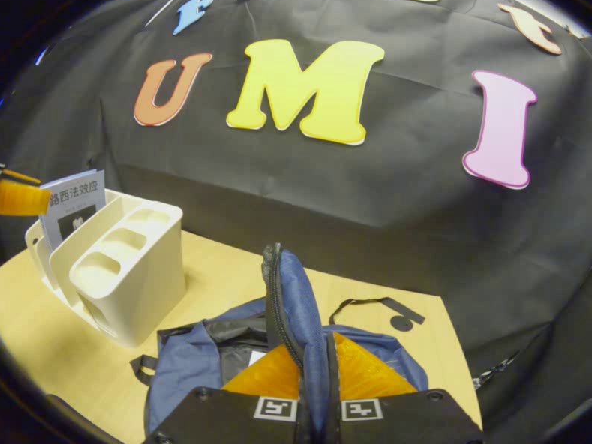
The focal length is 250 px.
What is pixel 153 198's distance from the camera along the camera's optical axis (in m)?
0.698

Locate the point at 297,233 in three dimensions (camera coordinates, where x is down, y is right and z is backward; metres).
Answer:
(0.032, 0.003, -0.586)

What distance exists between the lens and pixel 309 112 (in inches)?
19.58

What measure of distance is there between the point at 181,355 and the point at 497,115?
762 millimetres

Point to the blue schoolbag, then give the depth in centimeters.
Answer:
[292,305], 13.3 centimeters

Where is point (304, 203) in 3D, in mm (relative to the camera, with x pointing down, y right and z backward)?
(-48, 19, -550)

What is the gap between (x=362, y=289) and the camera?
573mm

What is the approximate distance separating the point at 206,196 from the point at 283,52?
489 millimetres

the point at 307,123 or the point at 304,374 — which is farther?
the point at 307,123

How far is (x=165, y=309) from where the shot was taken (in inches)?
14.67

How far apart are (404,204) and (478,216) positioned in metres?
0.181

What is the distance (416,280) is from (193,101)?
2.788 feet

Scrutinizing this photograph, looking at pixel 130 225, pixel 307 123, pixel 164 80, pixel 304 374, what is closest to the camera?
pixel 304 374

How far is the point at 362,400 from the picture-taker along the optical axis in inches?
2.25

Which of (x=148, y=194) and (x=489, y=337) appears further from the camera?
(x=148, y=194)

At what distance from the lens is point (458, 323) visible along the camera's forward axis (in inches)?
20.41

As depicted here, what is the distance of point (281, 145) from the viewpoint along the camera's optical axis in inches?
21.27

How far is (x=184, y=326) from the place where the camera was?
0.328m

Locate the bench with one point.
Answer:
(59, 343)
